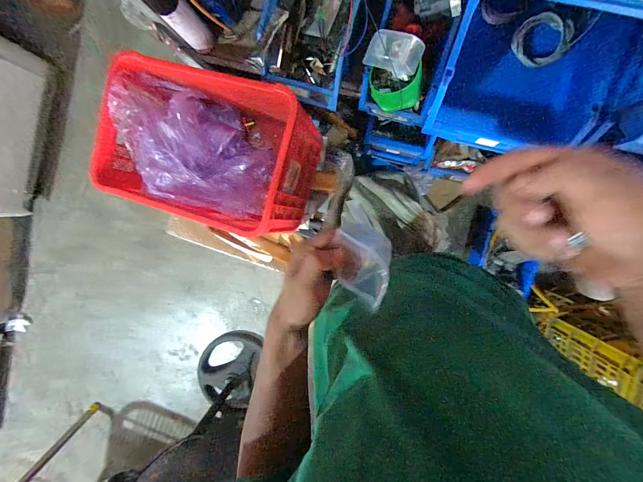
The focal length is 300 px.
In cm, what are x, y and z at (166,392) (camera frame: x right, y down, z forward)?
(-79.8, 77.8, 155.1)

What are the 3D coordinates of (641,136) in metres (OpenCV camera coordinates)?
(0.504, -0.165, 0.476)

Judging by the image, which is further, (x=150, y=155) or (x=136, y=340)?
(x=136, y=340)

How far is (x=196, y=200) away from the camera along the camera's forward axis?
81.3cm

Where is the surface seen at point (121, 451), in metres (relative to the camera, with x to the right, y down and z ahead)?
(-1.064, 1.122, 1.608)

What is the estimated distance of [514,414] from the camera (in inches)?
10.79

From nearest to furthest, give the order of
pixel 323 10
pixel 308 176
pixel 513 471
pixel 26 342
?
1. pixel 513 471
2. pixel 323 10
3. pixel 308 176
4. pixel 26 342

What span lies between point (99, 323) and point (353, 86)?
5.659 ft

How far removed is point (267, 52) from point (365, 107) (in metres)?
0.24

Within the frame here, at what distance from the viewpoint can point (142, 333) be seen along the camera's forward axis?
1538mm

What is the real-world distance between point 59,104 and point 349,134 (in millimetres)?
1414

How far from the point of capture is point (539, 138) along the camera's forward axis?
68.8cm

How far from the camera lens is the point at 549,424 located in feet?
0.85

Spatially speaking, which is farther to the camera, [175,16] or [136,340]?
[136,340]

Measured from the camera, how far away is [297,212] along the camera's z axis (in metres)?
0.96

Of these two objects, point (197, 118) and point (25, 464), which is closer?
point (197, 118)

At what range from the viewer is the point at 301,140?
0.80 metres

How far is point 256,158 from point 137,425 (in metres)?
1.63

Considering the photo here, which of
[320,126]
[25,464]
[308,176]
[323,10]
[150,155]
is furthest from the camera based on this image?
[25,464]

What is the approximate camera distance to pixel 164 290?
155.5 cm

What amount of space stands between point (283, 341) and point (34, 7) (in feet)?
6.03

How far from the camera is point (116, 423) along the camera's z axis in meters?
1.62

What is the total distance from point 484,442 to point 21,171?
1914mm
